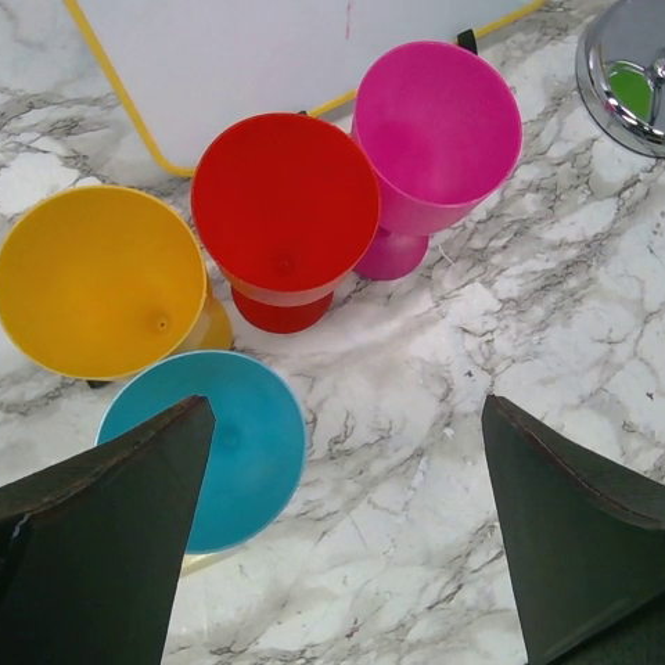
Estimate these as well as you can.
Prompt: With x growing to the right, is centre_x minus the magenta cup at x=437, y=125's x less than zero?
Response: yes

Prompt: If a laser dot intended for the magenta cup at x=437, y=125 fell on the red cup at x=286, y=190, would the dot be off to the right or left of where it should be?
Response: left

Prompt: In the camera image, does the yellow cup at x=104, y=291 fail to be on the gripper's right?
Response: yes

